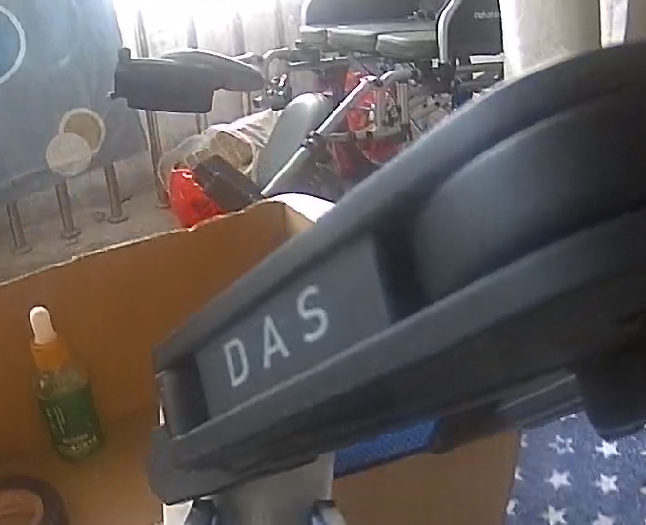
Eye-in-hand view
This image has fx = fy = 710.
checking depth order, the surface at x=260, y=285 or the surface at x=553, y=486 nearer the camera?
surface at x=260, y=285
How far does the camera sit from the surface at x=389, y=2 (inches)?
74.2
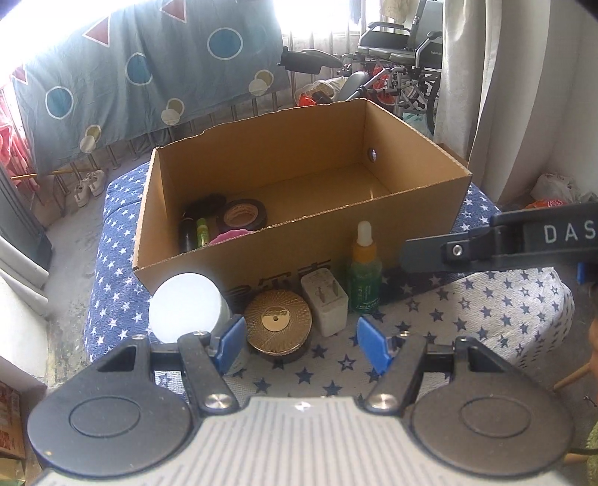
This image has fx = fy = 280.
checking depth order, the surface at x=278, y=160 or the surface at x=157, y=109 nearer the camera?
surface at x=278, y=160
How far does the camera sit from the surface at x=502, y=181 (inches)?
41.1
